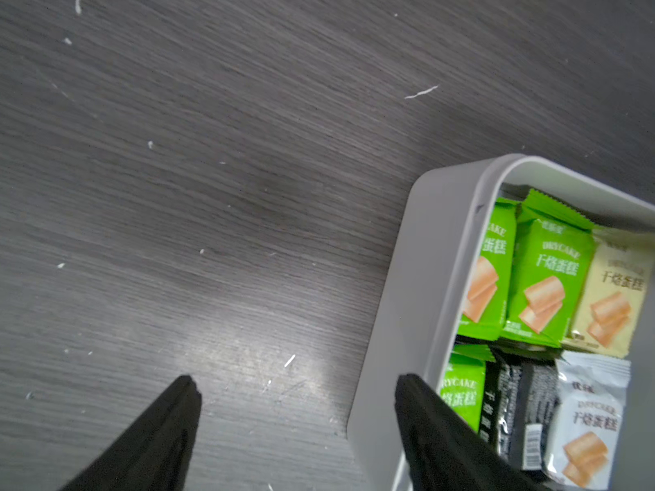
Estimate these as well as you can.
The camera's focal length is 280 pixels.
(1) How far should you strafe to line up with the green cookie packet seen at column 461, row 391? Tell me briefly.
Solution: Best guess: 9.2 centimeters right.
(2) Looking at the gripper, is the storage box seen at column 452, row 197 off to its left or its right? Tell me briefly.
Solution: Confirmed: right.
(3) Along the direction of approach, how far does the white packet seen at column 592, row 375 lie ahead of the tips? Tell me briefly.
Solution: Around 5.4 centimeters to go.
(4) Distance the end effector must still advance to come level with the pale yellow packet seen at column 600, row 333? Tell me briefly.
Solution: 6.0 centimeters more.
(5) Is the white packet seen at column 592, row 375 located on the left relative to the gripper in this image?
Solution: no
(6) On which side, left or right, of the fingers is the pale yellow packet seen at column 600, row 333? Answer in a sentence.
Solution: It's right for the pale yellow packet seen at column 600, row 333.
(7) To center the gripper's aim on the storage box seen at column 452, row 197, which vertical direction in the camera picture? Tell me briefly.
Solution: Direction: up.
(8) How far away does the green cookie packet seen at column 461, row 391 sit from the point where this was shot? Tell me briefly.
Solution: Close to 14.6 centimeters.
